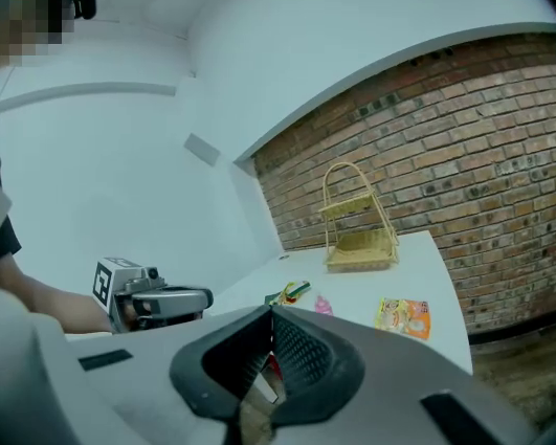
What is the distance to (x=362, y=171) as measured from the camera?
0.667 meters

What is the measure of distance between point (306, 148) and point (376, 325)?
0.821 metres

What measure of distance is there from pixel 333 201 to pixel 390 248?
1.297 feet

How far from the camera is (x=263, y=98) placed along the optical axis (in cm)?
69.4

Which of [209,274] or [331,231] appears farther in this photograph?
[331,231]

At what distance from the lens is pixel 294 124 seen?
802 mm

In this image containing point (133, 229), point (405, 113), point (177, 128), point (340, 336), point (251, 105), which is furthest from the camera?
point (177, 128)

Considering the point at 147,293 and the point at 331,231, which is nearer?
the point at 147,293

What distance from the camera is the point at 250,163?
3.419 ft

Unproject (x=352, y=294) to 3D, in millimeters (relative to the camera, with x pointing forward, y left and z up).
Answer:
(362, -190, -183)

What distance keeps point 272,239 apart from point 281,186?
1.122 feet

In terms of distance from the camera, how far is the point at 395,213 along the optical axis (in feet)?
2.032

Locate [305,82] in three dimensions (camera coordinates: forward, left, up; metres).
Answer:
(0.563, -0.120, 0.613)

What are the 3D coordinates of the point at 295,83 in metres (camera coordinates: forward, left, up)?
(0.586, -0.082, 0.629)

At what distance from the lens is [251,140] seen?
809mm

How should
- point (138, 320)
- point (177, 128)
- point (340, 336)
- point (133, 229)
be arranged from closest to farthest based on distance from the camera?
1. point (340, 336)
2. point (138, 320)
3. point (133, 229)
4. point (177, 128)

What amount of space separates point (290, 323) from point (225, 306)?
1.802ft

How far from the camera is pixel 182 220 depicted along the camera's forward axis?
2.488 feet

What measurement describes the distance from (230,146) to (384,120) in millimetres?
830

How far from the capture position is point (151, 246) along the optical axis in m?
0.622

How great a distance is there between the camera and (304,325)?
79 mm

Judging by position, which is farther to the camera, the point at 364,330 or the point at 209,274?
the point at 209,274

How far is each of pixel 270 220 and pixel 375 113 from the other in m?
0.835
